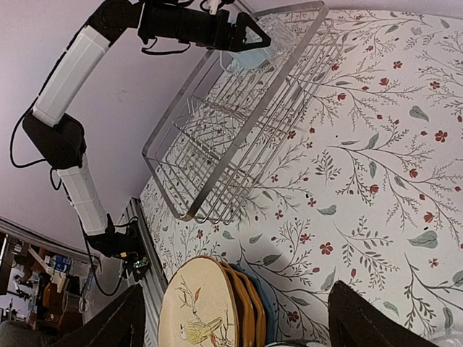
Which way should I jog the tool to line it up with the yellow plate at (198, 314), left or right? Easy: left.
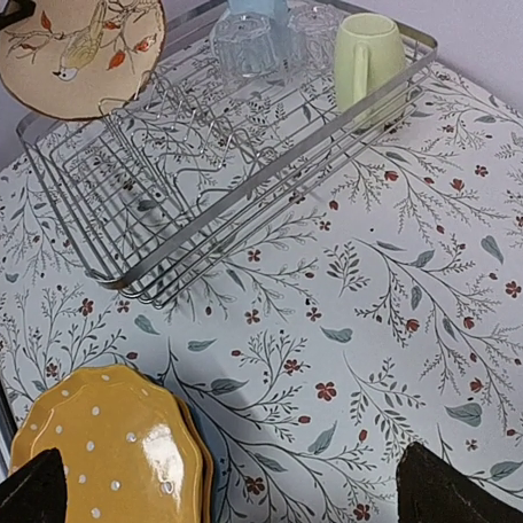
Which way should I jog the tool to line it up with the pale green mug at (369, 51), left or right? Easy: right.
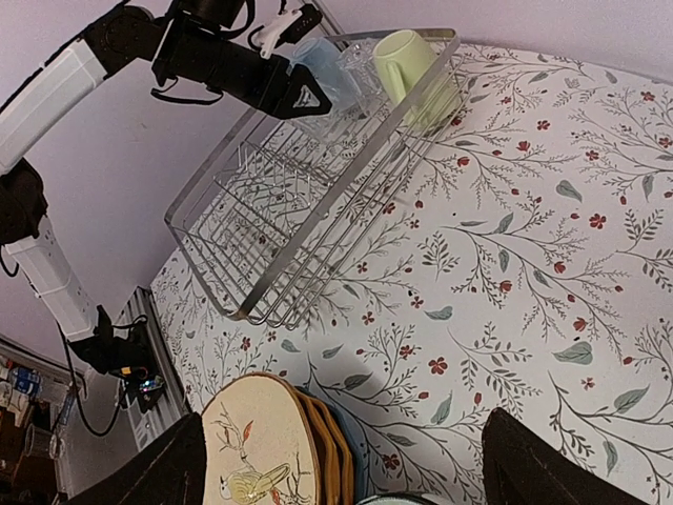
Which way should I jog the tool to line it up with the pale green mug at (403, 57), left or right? Easy: right.
